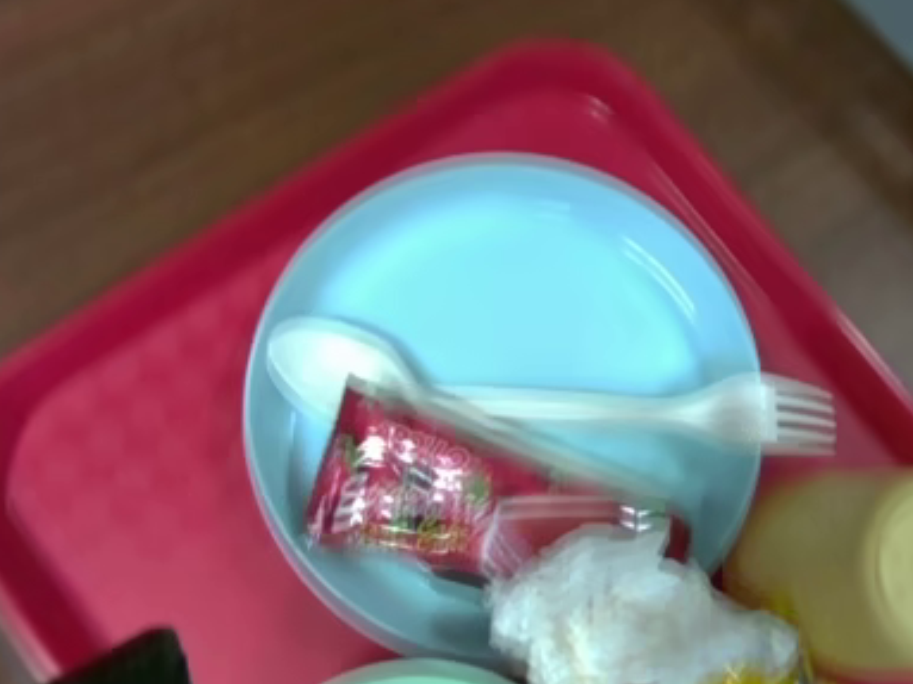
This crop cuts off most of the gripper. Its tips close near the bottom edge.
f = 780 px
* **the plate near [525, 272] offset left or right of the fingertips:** 0.02 m left
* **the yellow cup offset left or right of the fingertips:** 0.09 m right
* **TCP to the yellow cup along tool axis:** 0.10 m
